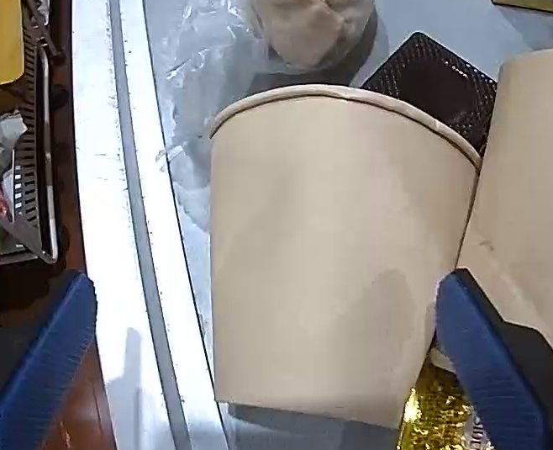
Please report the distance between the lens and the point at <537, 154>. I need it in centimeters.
approximately 12.2 centimeters
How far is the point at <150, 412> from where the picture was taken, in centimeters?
approximately 14.5 centimeters
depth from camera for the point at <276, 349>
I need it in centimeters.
approximately 12.3 centimeters
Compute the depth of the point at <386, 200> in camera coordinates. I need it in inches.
approximately 5.2 inches
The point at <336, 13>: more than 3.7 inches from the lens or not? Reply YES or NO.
YES
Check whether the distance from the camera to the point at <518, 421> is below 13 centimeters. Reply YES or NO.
YES
